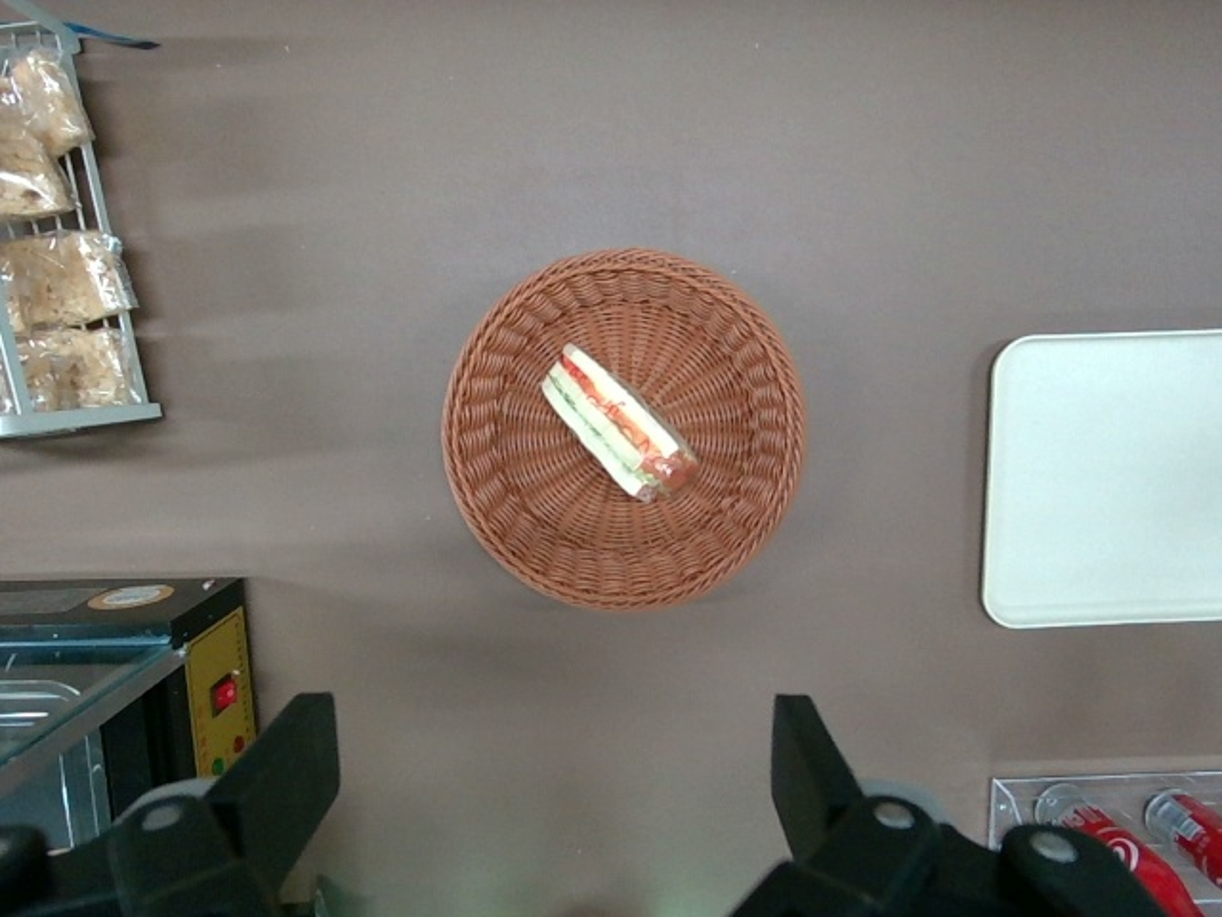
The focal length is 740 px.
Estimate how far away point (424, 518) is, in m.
0.637
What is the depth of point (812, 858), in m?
0.091
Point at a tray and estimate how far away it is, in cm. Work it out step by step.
Position in the image: (1104, 425)
Edge pixels: (1101, 335), (1101, 623)
Apparent size = 623 - 335 = 288 px
Actual size ≈ 25.5 cm
Depth = focal length × actual size / apparent size = 740 × 25.5 / 288 = 65.5 cm
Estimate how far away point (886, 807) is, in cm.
10.1
